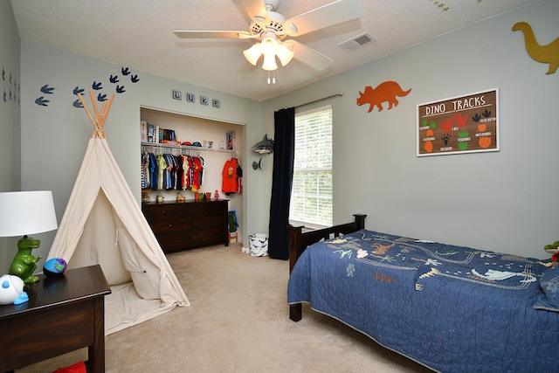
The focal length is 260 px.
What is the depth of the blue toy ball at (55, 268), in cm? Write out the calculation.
Edge pixels: (42, 267), (67, 267)
Real size ≈ 14.1 cm
Size in the image = 67 − 42 = 25 px
Distance from the camera = focal length × real size / size in the image = 260 × 14.1 / 25 = 146.6 cm
